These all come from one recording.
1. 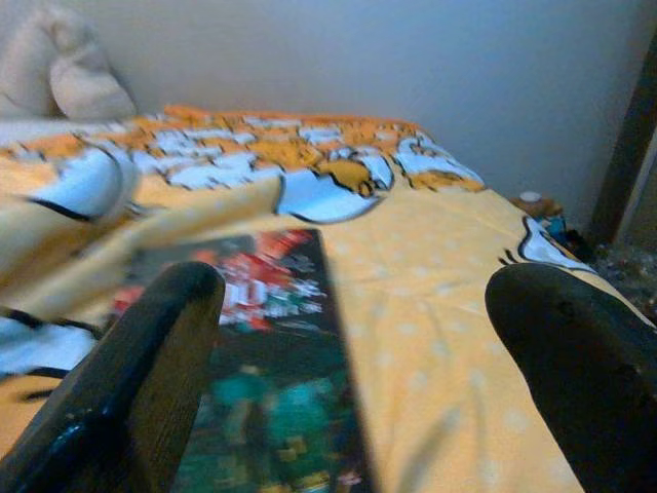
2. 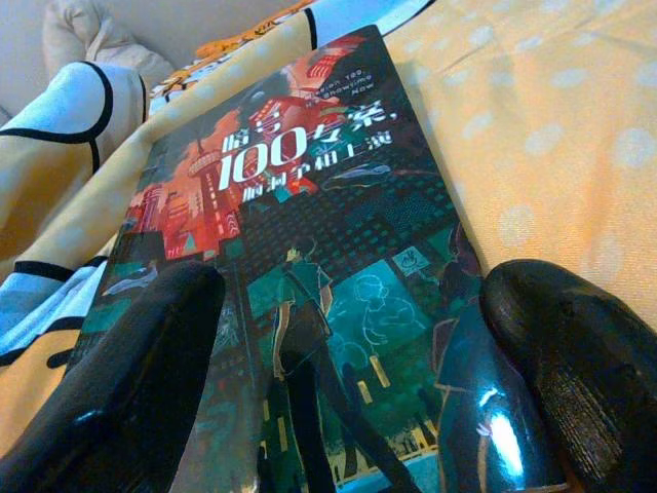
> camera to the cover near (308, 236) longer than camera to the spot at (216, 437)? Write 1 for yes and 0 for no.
1
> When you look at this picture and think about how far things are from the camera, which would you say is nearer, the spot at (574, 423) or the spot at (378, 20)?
The spot at (574, 423) is closer to the camera.
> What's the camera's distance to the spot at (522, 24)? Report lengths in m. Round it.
Approximately 0.19 m.
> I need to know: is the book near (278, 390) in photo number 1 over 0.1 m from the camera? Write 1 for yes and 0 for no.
1
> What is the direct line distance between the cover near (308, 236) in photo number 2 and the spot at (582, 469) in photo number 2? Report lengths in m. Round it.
Roughly 0.09 m.
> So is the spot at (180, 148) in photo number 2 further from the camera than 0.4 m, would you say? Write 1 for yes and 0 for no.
0
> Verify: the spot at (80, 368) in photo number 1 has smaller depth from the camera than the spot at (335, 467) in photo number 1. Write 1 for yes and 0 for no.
1
